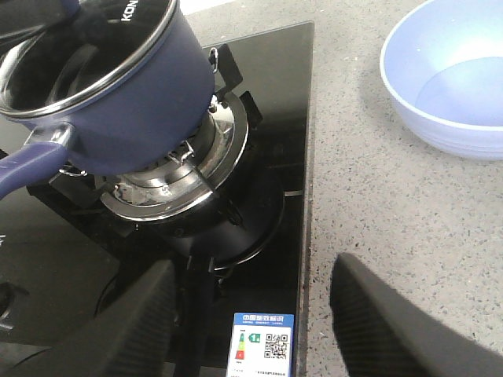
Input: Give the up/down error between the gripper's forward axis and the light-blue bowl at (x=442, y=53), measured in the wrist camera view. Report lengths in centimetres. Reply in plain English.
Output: Looking through the wrist camera, the vertical separation between the gripper's forward line and the light-blue bowl is 5.7 cm up.
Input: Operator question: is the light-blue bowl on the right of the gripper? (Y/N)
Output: Y
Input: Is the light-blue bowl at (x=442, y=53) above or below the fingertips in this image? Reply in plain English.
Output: The light-blue bowl at (x=442, y=53) appears above the fingertips in the image.
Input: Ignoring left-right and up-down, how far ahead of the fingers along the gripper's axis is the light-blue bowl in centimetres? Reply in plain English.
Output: The approach depth from the fingertips to the light-blue bowl is about 24.2 cm.
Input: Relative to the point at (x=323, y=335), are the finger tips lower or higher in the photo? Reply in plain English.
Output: In the photo, the finger tips appear higher than the point at (x=323, y=335).
